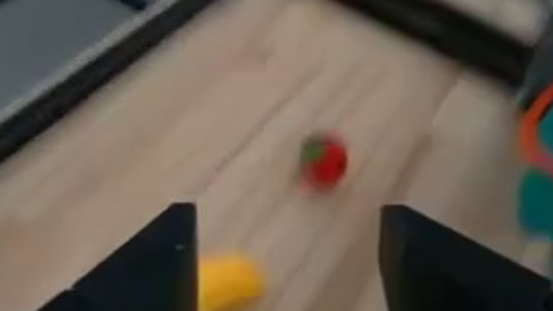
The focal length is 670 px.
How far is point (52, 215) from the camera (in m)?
0.478
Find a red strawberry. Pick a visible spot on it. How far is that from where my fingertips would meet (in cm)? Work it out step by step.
Where the fingertips would meet: at (293, 243), depth ≈ 11.0 cm
Red strawberry: at (324, 160), depth ≈ 52.3 cm
Ahead = object depth − fingertip depth = 52.3 − 11.0 = 41.3 cm
Right of the fingertips ≈ 6.3 cm
Down from the fingertips ≈ 0.7 cm
Total distance = √(ahead² + right² + down²) = √(41.3² + 6.3² + 0.7²) = 41.8 cm
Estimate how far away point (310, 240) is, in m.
0.499
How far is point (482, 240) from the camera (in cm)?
52.5
